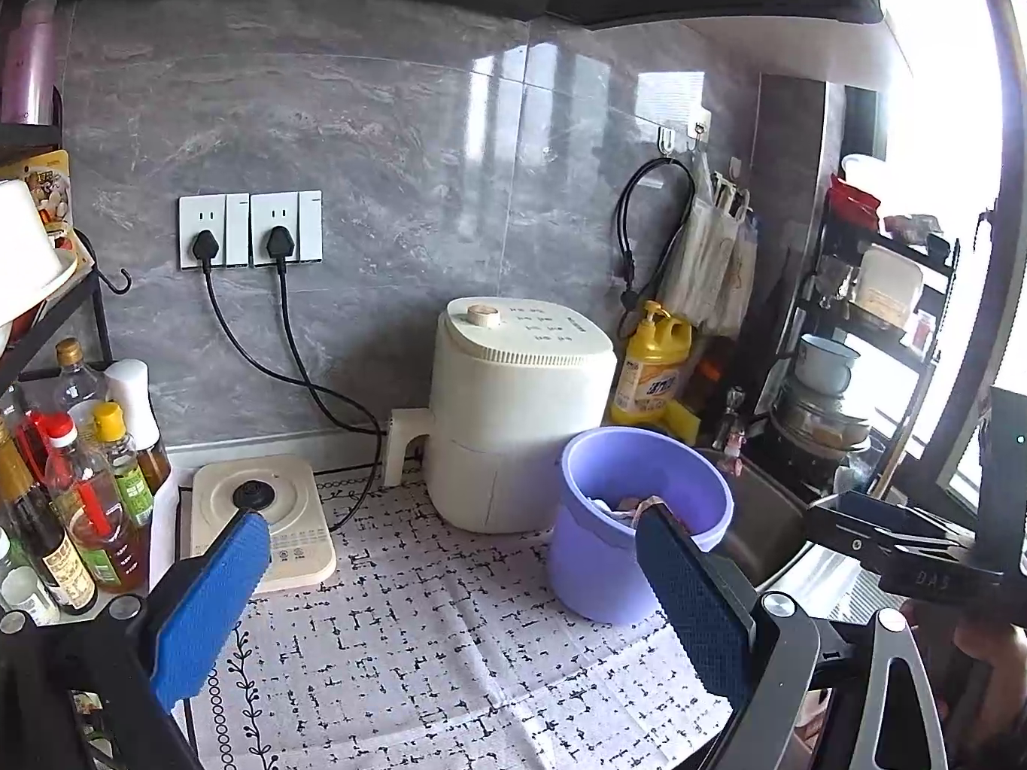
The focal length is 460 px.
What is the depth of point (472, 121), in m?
0.54
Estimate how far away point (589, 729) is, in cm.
33.6
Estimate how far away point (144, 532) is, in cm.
45.4
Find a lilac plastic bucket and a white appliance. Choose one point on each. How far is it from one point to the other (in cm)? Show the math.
Lilac plastic bucket: pixel (599, 580), depth ≈ 41.6 cm
White appliance: pixel (524, 372), depth ≈ 46.3 cm
Difference across the image ≈ 22.1 cm
Depth difference = 46.3 - 41.6 = 4.7 cm
Straight-line distance = √(difference across the image² + depth difference²) = √(22.1² + 4.7²) = 22.6 cm
